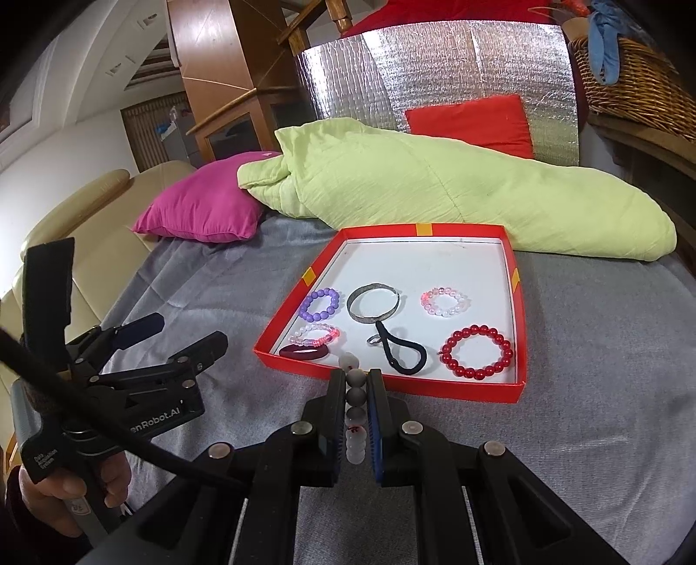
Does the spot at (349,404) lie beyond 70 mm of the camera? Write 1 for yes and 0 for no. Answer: 1
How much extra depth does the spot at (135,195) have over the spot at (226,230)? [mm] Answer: 109 mm
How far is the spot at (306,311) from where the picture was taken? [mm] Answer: 330 mm
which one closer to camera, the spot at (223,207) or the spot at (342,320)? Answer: the spot at (342,320)
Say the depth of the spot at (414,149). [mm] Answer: 359 mm
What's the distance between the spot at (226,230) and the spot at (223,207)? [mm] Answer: 58 mm
